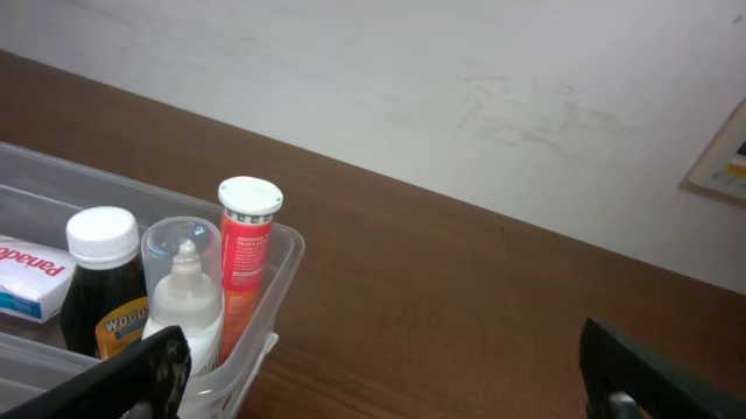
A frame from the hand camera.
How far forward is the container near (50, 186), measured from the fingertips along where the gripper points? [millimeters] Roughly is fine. 175mm.
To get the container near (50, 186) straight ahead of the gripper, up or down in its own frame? Down.
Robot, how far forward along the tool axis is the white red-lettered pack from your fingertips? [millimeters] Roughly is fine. 145mm.
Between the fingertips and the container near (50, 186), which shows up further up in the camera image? The container near (50, 186).
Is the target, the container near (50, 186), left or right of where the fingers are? Left.
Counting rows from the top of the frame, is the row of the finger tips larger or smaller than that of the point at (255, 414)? Smaller.
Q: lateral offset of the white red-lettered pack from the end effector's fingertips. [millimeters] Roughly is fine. 230mm to the left.
